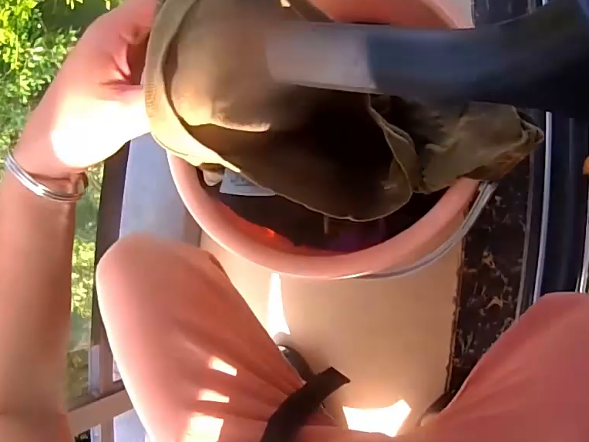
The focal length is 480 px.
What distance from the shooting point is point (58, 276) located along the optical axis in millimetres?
253

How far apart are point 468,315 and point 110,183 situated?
1.812ft

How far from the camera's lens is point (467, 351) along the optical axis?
0.652 metres

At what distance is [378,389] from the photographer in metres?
0.725

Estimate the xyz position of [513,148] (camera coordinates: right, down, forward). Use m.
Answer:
(0.179, -0.064, 0.361)

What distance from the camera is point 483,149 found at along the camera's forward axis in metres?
0.367

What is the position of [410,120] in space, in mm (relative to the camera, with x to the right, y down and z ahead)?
(99, -89, 400)

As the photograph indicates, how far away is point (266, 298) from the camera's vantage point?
767mm

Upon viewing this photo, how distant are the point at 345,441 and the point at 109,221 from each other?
1.452 ft

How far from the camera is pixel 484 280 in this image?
65.4 centimetres

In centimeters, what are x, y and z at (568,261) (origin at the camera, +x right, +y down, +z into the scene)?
(38.8, 4.8, 59.5)

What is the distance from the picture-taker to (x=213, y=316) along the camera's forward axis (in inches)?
19.67

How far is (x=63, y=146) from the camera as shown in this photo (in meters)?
0.209

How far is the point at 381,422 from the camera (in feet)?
2.247
